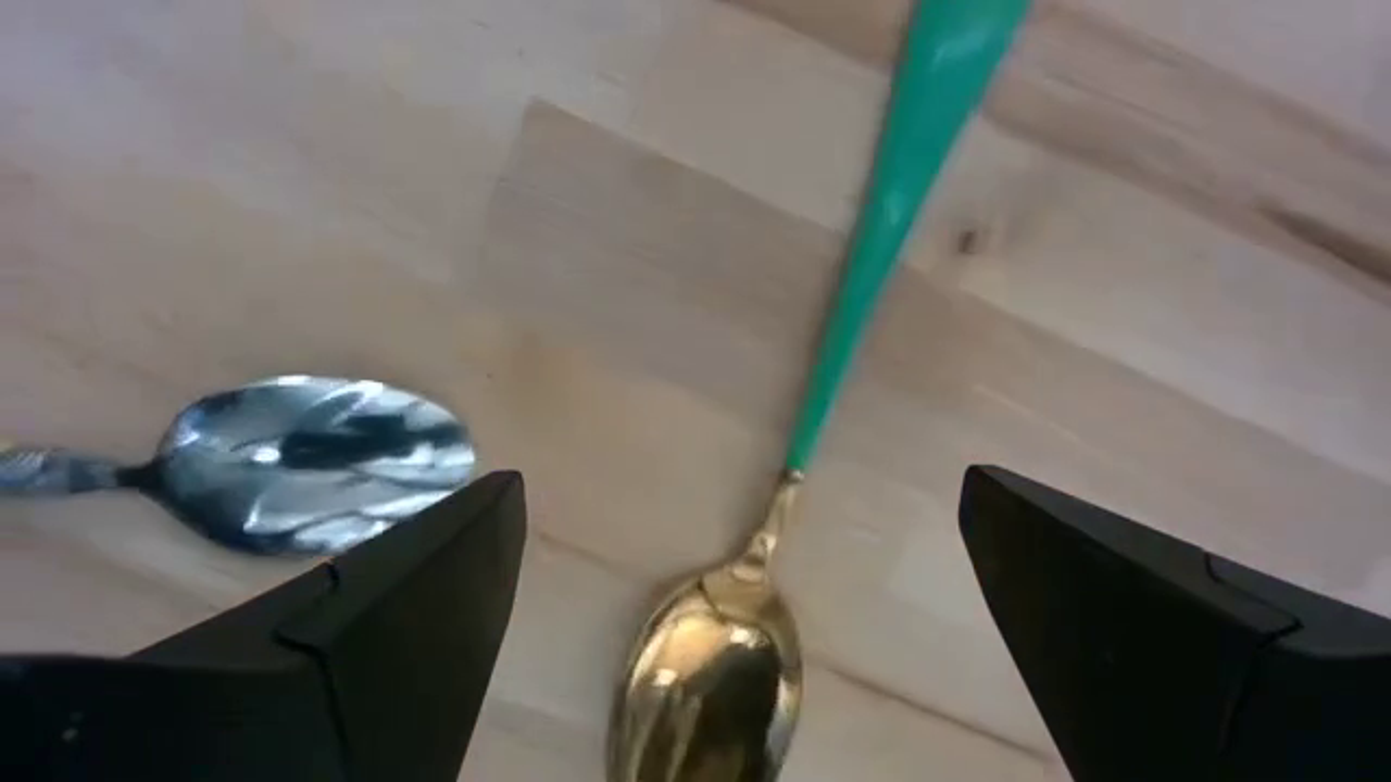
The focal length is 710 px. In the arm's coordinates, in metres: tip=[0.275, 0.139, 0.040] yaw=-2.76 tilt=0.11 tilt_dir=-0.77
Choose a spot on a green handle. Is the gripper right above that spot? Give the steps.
Green handle: pixel (874, 235)
Where the gripper would land: (750, 411)
Offset right in the picture ≈ 0.025 m
Offset up in the picture ≈ 0.038 m
Picture right, in the arm's axes = (cos(yaw), sin(yaw)) = (cos(-2.76), sin(-2.76)) = (-0.928, -0.372)
Picture up, in the arm's axes = (-sin(yaw), cos(yaw)) = (0.372, -0.928)
Move = offset right × picture right + offset up × picture up = 0.025 × (-0.928, -0.372) + 0.038 × (0.372, -0.928) = (-0.009, -0.045) m
New position = tip + move = (0.275, 0.139) + (-0.009, -0.045) = (0.266, 0.094) m
Distance to move = √((-0.009)² + (-0.045)²) = 0.046 m
Lined up (within 0.02 m)? 0.046 ≥ 0.02, so no
